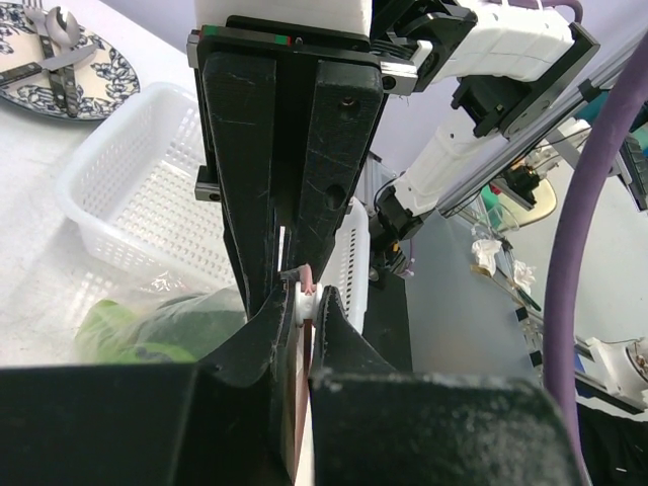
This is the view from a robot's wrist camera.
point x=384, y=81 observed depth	14 centimeters.
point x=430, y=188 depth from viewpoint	59 centimeters.
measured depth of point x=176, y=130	54 centimeters.
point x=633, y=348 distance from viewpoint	97 centimeters.
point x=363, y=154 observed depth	14 centimeters.
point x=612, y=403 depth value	97 centimeters.
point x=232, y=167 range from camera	14 centimeters.
